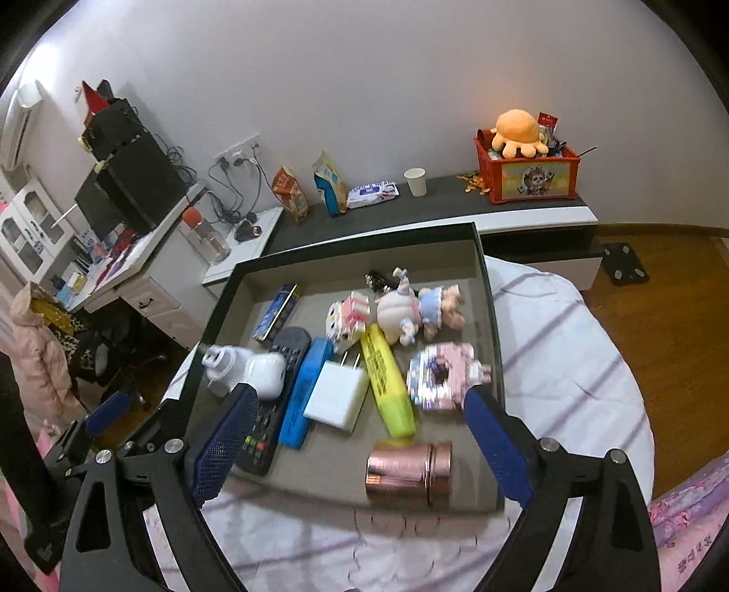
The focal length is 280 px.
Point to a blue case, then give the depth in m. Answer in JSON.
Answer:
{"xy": [302, 396], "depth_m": 0.230}

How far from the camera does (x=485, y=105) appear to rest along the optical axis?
69.6cm

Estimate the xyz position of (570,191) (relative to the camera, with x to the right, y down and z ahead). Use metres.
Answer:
(0.696, -0.397, 0.669)

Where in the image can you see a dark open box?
(487,318)

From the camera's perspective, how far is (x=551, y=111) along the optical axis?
0.63 metres

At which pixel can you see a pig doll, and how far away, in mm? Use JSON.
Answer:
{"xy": [410, 310], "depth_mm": 222}

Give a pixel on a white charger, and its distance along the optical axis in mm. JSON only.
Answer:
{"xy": [337, 396], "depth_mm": 213}

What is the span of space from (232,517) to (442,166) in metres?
1.13

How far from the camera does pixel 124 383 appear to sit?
129.2cm

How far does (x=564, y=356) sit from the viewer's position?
0.18 m

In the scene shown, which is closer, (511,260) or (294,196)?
(511,260)

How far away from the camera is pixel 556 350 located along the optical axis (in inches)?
7.52

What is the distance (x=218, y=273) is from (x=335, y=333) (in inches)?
37.20

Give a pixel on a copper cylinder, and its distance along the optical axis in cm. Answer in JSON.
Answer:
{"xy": [407, 469], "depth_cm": 14.5}

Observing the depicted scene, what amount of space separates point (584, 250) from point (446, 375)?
0.89 meters

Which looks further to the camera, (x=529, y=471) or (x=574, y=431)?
(x=574, y=431)

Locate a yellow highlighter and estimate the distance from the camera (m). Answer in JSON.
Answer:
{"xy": [387, 382], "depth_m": 0.209}

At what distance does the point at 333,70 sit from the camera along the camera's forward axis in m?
0.67

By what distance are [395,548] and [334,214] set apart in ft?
3.32

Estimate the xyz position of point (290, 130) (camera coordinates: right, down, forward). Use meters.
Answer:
(-0.255, -0.675, 0.863)

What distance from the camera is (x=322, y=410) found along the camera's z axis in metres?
0.21

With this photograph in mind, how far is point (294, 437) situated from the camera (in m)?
0.21

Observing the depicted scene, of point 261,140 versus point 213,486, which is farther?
point 261,140
